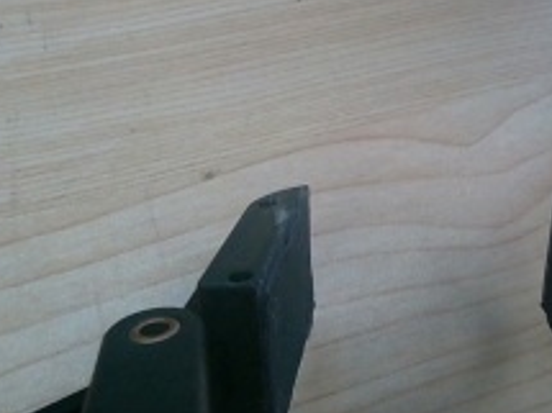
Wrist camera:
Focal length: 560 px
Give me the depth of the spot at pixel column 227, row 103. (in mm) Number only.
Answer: 157
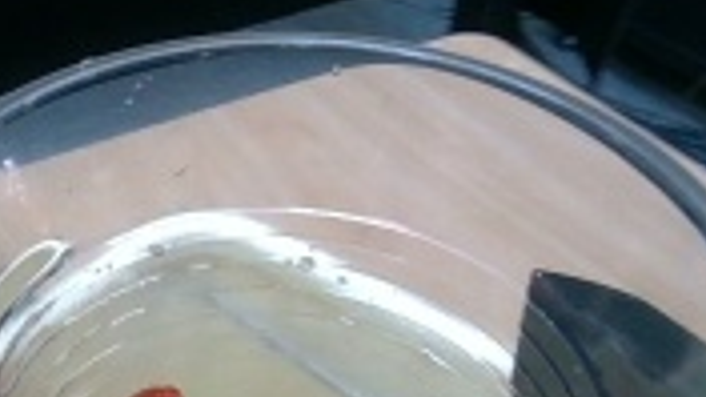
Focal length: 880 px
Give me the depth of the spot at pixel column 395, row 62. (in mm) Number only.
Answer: 133
